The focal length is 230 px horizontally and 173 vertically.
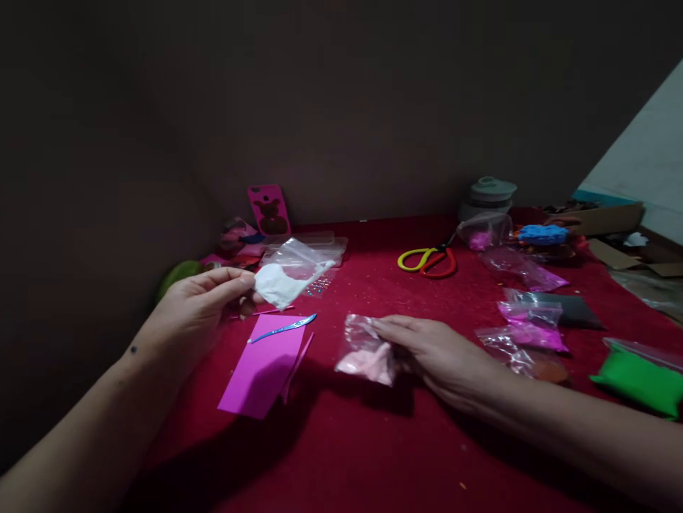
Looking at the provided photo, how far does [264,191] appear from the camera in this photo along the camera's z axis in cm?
49.0

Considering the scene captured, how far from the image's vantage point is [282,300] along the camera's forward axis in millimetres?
201

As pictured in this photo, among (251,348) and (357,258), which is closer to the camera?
(251,348)

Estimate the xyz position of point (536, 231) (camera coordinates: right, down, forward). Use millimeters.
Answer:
(283, -48, 375)

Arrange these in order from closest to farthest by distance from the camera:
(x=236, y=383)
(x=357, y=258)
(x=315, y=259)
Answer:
(x=315, y=259) < (x=236, y=383) < (x=357, y=258)

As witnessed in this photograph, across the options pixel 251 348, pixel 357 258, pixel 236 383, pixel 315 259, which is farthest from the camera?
pixel 357 258

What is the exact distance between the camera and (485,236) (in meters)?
0.425

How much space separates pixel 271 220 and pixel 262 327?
0.322m

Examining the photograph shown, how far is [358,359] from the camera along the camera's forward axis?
0.751ft

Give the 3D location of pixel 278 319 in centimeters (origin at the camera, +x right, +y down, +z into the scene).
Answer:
(-9.9, 12.8, 33.8)

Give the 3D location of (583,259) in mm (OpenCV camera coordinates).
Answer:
(358, 6, 392)

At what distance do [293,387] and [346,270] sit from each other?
241 millimetres

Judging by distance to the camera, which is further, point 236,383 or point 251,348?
point 251,348

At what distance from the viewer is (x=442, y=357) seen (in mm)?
196

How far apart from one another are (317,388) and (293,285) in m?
0.170

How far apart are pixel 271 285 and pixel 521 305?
317 mm

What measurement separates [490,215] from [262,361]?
1.667ft

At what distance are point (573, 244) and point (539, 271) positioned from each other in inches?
2.75

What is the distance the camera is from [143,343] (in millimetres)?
149

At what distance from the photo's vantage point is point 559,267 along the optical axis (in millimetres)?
386

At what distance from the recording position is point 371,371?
0.221 m

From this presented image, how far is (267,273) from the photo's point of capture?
0.213 m

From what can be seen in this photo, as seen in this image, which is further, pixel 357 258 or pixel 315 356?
pixel 357 258
